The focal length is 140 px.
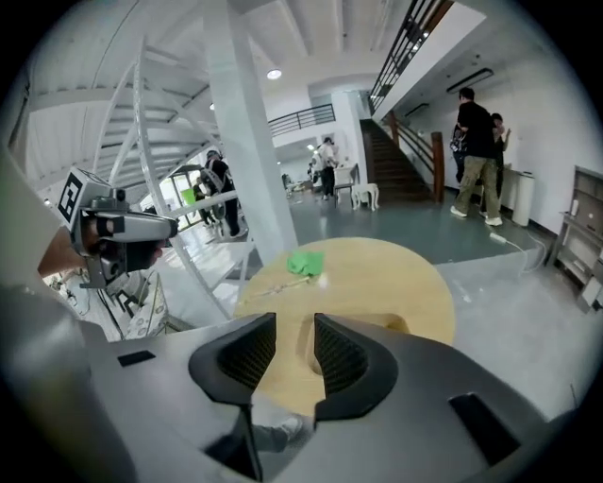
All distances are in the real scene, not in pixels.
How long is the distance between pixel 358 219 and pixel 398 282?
1921 millimetres

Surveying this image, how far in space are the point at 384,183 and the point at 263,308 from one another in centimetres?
327.4

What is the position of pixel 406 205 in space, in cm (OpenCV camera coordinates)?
(185.7, -63.8, 216.7)

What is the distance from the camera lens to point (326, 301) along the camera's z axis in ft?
1.147

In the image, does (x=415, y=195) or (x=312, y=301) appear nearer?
(x=312, y=301)

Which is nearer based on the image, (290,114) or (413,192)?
(413,192)

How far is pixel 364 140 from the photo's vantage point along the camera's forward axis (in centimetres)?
204.5

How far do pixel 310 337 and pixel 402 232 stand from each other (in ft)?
5.520

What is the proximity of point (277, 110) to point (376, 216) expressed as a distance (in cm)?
625.6

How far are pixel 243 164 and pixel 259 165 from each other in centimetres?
9.9

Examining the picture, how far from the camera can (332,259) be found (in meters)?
0.509

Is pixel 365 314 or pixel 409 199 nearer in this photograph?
pixel 365 314

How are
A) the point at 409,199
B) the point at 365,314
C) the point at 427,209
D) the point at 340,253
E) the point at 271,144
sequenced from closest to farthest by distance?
the point at 365,314 < the point at 340,253 < the point at 271,144 < the point at 427,209 < the point at 409,199

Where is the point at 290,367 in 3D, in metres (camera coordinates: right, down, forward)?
(-0.021, 0.241, 0.220)

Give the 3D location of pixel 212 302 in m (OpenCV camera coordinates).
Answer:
(-0.452, 0.314, 0.623)

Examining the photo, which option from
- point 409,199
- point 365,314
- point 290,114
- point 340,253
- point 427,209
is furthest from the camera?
point 290,114

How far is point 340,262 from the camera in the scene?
48.4 cm

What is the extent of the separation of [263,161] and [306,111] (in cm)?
630.6

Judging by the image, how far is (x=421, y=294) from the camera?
27.7 centimetres

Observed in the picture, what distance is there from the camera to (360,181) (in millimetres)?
2386

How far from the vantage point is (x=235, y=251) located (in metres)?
1.002

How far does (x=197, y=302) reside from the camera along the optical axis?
1.160m

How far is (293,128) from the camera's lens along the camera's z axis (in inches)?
200.36
